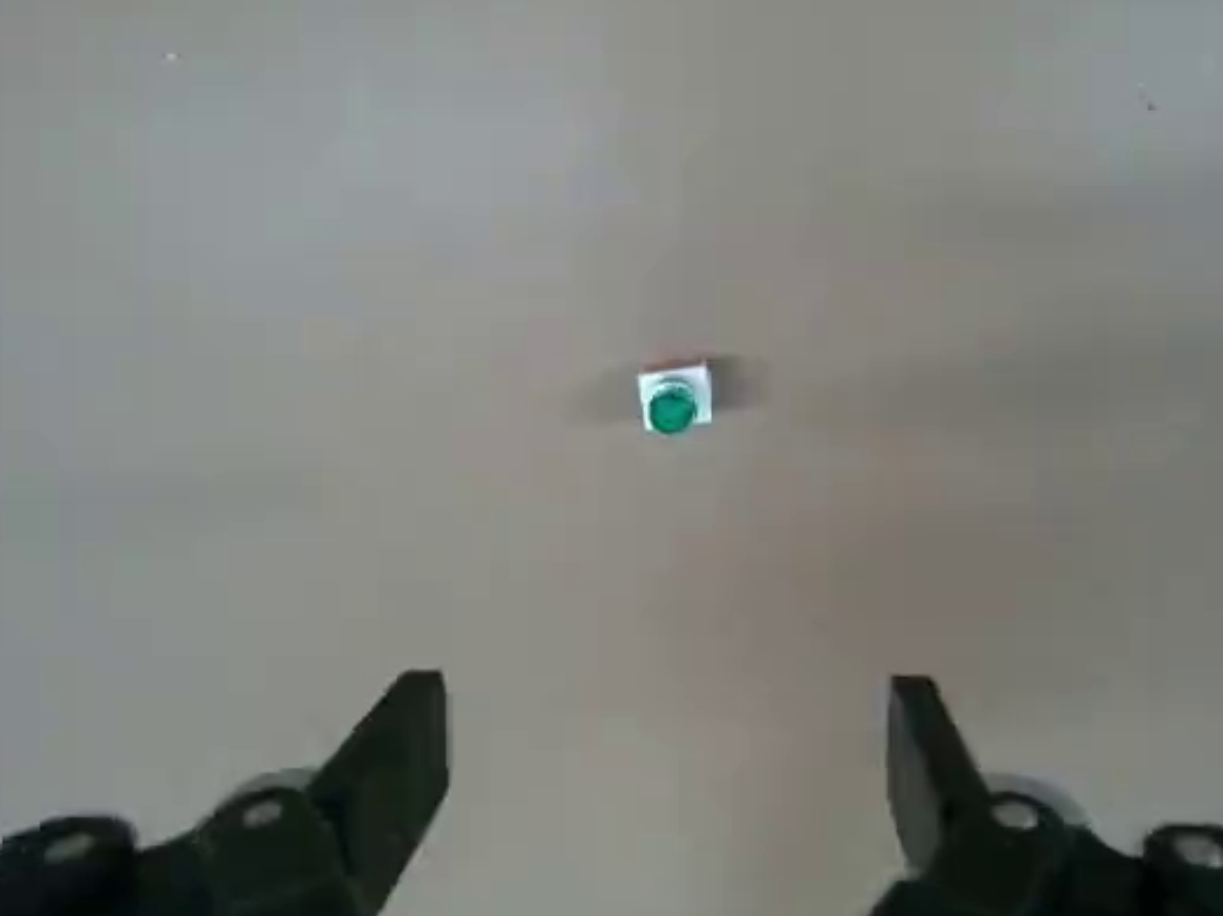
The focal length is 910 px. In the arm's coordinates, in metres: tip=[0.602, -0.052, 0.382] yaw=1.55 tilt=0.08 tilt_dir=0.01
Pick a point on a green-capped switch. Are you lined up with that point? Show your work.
Green-capped switch: at (677, 398)
Where the gripper would land: (715, 355)
Gap right in the picture ≈ -0.018 m
Gap up in the picture ≈ -0.011 m
Picture right, in the arm's axes = (cos(yaw), sin(yaw)) = (cos(1.55), sin(1.55)) = (0.021, 1.000)
Picture up, in the arm's axes = (-sin(yaw), cos(yaw)) = (-1.000, 0.021)
Move = gap right · picture right + gap up · picture up = -0.018 · (0.021, 1.000) + (-0.011) · (-1.000, 0.021) = (0.011, -0.018) m
Goal = tip + move = (0.602, -0.052) + (0.011, -0.018) = (0.613, -0.070) m
Distance to move = √(0.011² + (-0.018)²) = 0.021 m
Lined up (within 0.02 m)? 0.021 ≥ 0.02, so no
